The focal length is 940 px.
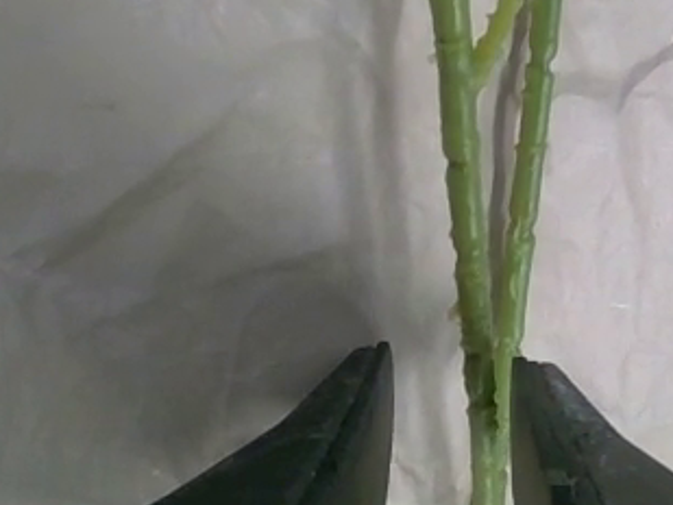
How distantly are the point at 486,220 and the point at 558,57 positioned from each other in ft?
0.096

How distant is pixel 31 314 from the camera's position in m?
0.113

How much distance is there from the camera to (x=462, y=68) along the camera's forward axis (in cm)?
13.0

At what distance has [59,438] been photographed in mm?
119

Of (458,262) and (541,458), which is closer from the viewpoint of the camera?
(541,458)

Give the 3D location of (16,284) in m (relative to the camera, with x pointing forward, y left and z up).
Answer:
(0.111, 0.035, -0.004)

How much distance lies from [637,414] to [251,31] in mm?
120

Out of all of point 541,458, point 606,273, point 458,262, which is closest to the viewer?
point 541,458

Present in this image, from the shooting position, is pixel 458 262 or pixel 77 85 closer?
pixel 77 85

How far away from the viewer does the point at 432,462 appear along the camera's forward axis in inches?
6.30

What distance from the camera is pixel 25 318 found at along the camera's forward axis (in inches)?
4.43

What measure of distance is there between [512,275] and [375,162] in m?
0.035

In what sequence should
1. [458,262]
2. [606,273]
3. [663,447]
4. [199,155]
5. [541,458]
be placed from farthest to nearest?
1. [663,447]
2. [606,273]
3. [458,262]
4. [199,155]
5. [541,458]

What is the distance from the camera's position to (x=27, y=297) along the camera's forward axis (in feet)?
0.367

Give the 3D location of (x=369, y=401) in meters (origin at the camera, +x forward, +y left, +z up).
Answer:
(0.123, -0.005, -0.020)

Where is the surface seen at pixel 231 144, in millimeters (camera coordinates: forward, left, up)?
(122, 13, 14)

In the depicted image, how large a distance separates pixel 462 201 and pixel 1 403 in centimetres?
6.8

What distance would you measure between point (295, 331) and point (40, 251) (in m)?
0.038

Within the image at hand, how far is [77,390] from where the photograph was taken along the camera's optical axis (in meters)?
0.118

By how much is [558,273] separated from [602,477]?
7.9 centimetres

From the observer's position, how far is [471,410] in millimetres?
161

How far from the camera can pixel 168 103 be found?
11.5cm
